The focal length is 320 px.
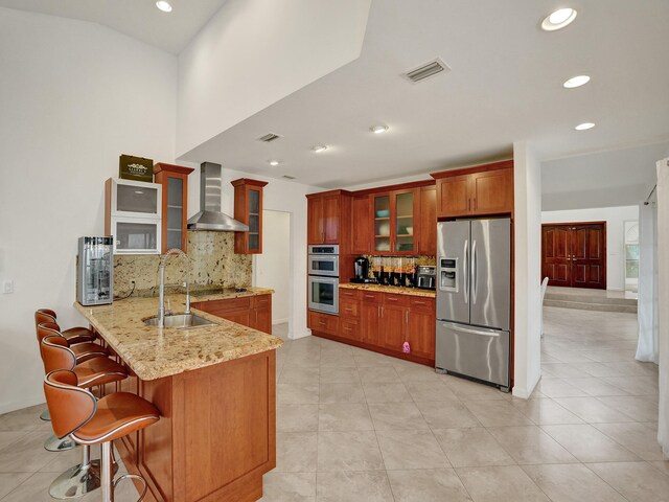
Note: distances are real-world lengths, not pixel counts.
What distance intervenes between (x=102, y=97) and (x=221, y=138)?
1529 millimetres

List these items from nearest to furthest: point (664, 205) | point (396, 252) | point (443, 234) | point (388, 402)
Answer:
point (664, 205)
point (388, 402)
point (443, 234)
point (396, 252)

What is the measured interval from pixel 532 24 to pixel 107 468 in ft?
10.3

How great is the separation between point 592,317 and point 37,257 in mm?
10164

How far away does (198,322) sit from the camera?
2.64 m

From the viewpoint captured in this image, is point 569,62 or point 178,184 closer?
point 569,62

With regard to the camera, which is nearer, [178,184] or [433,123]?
[433,123]

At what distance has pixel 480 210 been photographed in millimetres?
3664

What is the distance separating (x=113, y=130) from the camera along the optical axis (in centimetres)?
361

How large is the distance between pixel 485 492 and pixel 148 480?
201 cm

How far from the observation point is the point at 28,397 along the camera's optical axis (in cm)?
310

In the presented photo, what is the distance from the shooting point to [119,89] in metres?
3.66

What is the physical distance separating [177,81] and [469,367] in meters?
5.01

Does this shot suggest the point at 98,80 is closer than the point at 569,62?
No

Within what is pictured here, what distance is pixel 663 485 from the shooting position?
6.62 ft

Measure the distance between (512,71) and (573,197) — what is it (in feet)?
19.5

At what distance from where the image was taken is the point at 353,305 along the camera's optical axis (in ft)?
16.1

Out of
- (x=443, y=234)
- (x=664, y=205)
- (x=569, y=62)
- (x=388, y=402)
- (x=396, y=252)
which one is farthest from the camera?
(x=396, y=252)

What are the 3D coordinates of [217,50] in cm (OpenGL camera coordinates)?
(-116, 199, -316)

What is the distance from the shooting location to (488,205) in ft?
11.8

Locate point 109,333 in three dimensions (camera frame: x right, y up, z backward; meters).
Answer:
(-1.44, -0.52, -2.03)

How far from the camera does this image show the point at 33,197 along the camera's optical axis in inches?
123

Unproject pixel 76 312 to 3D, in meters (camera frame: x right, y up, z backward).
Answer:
(-2.74, -0.65, -3.38)
